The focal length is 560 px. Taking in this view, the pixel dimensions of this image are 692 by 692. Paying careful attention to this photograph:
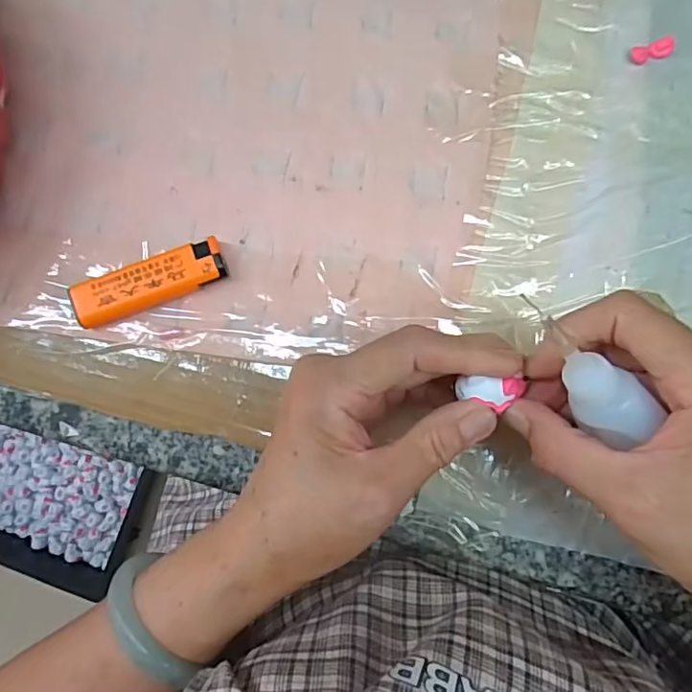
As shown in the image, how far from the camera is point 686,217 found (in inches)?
11.78

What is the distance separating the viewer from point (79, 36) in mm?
324

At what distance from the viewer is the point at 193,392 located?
295 mm

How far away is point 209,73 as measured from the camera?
31.7 cm

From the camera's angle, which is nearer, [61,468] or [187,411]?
[187,411]

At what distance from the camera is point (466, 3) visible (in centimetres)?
31.5

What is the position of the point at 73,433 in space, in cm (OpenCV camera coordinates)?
(-14.8, 4.8, 30.3)

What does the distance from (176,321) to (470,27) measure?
231 millimetres

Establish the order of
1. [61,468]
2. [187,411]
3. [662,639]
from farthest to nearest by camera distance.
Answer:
[61,468] > [662,639] > [187,411]

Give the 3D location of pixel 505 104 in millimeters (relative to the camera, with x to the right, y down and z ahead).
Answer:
(88, -132, 307)

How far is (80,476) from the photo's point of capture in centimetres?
97.7

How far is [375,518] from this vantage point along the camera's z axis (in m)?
0.203

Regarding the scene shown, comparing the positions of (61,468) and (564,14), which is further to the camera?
(61,468)

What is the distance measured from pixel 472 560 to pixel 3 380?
0.271 meters

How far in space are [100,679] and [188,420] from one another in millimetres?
119

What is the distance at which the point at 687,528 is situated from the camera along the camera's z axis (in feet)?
0.599

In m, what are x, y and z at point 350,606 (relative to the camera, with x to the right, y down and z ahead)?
(0.002, 0.113, 0.243)

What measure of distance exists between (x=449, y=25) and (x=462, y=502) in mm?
263

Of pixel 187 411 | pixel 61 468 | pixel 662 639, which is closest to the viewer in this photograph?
pixel 187 411

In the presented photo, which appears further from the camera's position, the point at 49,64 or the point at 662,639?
the point at 662,639

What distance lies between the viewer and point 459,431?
22.1cm

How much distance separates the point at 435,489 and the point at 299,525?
0.342 feet

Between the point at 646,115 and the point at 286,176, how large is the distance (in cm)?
20.0
